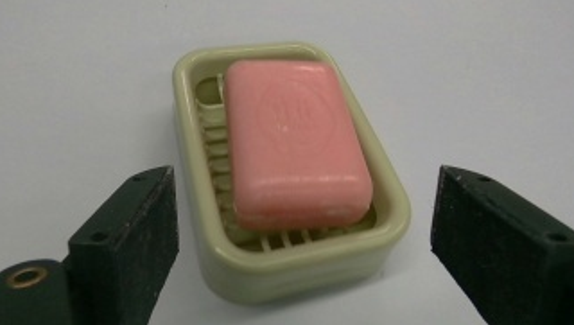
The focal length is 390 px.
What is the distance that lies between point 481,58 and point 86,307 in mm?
292

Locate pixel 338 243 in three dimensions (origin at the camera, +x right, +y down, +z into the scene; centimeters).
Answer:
(1.9, 3.0, 14.3)

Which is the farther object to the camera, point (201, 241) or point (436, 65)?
point (436, 65)

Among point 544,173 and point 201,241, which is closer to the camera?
point 201,241

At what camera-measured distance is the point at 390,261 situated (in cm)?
17.8

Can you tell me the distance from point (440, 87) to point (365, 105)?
0.189 ft

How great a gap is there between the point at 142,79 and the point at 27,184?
0.277 feet

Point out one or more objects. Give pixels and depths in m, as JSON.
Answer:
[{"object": "pale green dish", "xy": [384, 239], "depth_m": 0.149}, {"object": "pink soap bar", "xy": [296, 142], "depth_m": 0.153}]

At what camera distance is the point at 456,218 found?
0.094 metres

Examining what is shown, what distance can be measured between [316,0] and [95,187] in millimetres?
211

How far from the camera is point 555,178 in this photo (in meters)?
0.223

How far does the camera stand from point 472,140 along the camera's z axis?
0.232 m

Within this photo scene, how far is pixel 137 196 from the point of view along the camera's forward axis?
0.082 metres

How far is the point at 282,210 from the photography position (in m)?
0.143

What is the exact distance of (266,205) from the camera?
142 millimetres

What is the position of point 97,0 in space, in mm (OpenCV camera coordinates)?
(-130, -111, 261)

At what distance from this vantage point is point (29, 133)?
0.621ft

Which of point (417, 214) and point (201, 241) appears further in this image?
point (417, 214)
